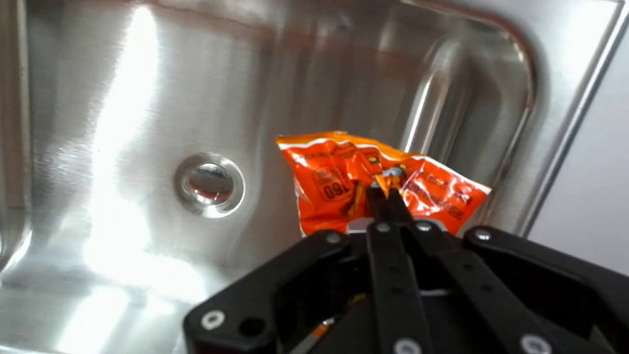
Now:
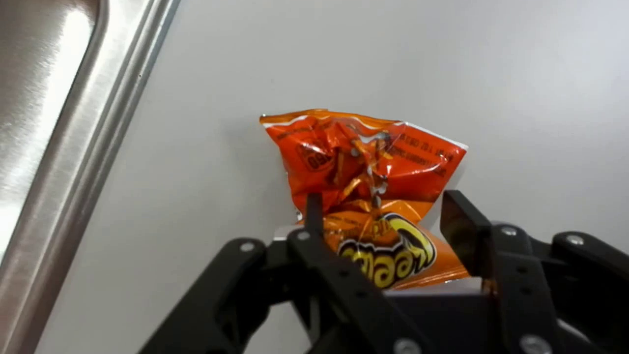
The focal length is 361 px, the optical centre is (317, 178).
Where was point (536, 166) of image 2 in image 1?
out of view
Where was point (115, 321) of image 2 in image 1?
out of view
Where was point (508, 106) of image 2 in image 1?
out of view
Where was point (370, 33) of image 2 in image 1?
out of view
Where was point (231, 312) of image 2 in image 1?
on the gripper
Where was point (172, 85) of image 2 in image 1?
[570, 178]
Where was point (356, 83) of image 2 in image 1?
out of view
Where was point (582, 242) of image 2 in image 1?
on the gripper
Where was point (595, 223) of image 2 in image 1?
out of view
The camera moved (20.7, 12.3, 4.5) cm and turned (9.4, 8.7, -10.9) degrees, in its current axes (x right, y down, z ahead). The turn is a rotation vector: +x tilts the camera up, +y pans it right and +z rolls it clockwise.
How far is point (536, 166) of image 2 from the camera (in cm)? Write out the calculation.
Match in image 1: out of view, so can't triangulate
Depth by eye ≈ 24.3 cm
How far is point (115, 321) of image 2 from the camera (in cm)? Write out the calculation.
Match in image 1: out of view, so can't triangulate
Depth by eye ≈ 22.7 cm
